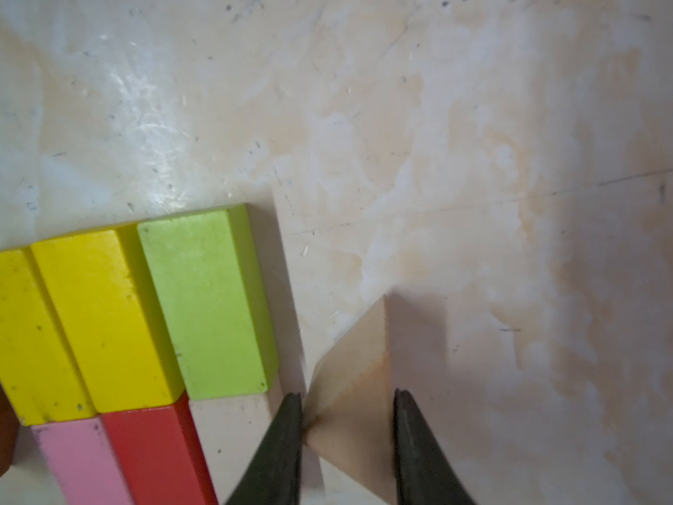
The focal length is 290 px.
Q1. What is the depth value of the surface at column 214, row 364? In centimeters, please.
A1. 10.4cm.

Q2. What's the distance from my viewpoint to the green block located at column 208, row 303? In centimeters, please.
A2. 9.8cm.

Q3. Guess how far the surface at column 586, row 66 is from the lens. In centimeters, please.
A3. 8.5cm.

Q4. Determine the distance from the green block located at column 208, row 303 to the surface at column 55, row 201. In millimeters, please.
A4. 67mm.

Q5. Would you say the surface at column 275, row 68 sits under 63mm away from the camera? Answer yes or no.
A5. No.

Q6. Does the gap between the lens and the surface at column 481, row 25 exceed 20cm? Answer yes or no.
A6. No.

